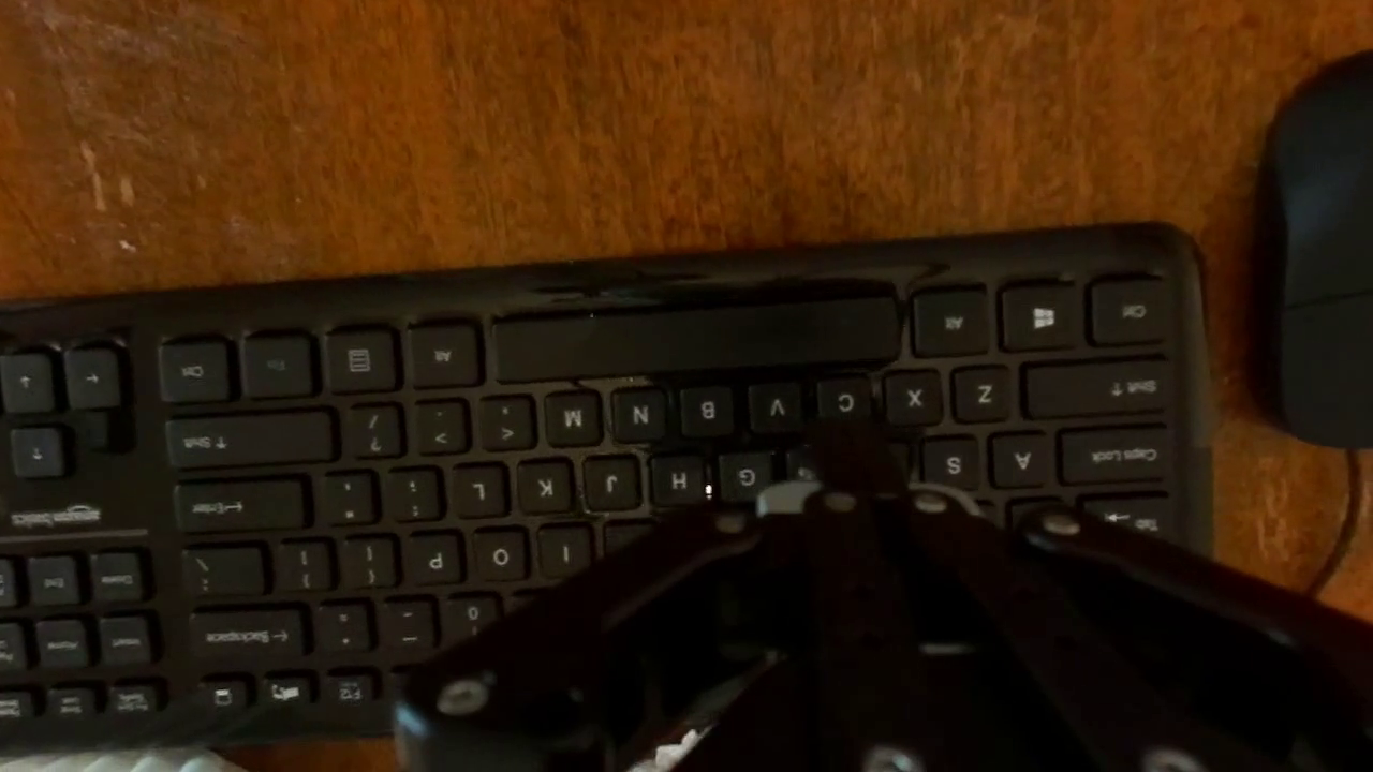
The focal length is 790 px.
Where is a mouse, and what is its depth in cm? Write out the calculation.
Position in the image: (1330, 257)
Opposite edges: (1314, 77), (1314, 443)
Size in pixels = 443 − 77 = 366 px
Actual size ≈ 9.9 cm
Distance = focal length × actual size / size in pixels = 790 × 9.9 / 366 = 21.4 cm
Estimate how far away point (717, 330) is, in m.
0.216
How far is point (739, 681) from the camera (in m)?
0.120
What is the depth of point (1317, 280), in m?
0.203
